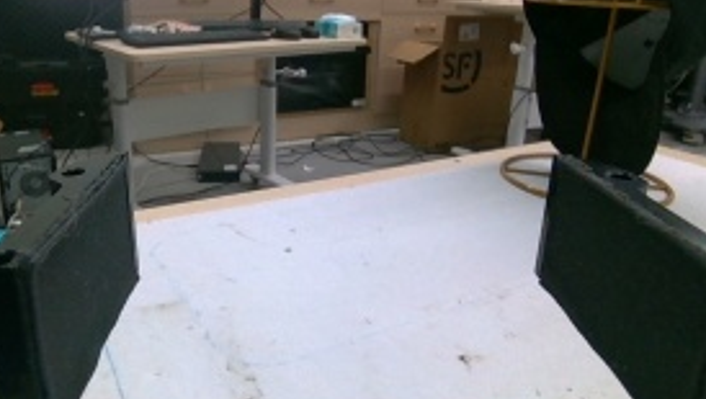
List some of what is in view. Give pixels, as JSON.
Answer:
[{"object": "cap", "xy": [624, 16]}]

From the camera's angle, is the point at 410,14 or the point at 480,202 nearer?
the point at 480,202

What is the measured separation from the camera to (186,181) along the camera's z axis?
2.27m

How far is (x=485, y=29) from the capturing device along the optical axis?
8.750 feet

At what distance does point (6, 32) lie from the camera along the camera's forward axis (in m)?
2.43

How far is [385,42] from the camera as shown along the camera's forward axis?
295.4cm

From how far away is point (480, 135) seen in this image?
289.5cm

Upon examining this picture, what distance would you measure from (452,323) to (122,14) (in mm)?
1723

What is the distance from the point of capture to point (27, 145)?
4.976 ft

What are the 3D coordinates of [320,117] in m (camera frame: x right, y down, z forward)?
(-0.174, -0.434, 2.913)

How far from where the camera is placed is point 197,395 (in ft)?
0.86

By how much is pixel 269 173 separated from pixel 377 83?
3.619 feet

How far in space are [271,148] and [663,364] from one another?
83.10 inches

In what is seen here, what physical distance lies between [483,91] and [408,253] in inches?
98.99

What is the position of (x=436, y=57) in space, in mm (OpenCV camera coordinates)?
(388, -670, 2657)

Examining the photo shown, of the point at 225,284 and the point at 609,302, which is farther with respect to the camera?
the point at 225,284

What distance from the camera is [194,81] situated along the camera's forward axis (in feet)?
8.01

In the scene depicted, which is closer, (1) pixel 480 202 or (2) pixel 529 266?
(2) pixel 529 266
